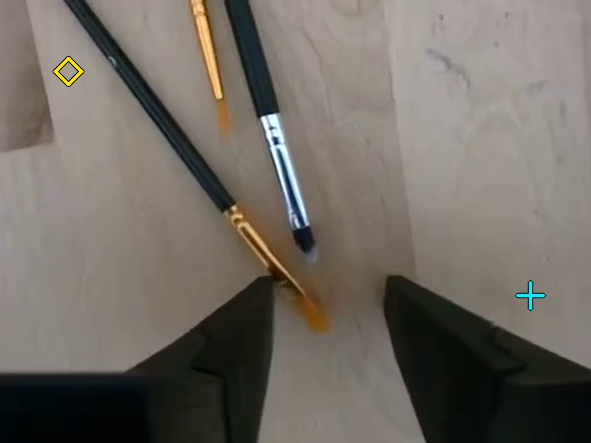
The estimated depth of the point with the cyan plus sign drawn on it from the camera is 10 centimetres.
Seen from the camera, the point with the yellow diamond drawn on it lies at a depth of 10 centimetres.
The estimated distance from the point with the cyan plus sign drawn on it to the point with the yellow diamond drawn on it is 13 centimetres.
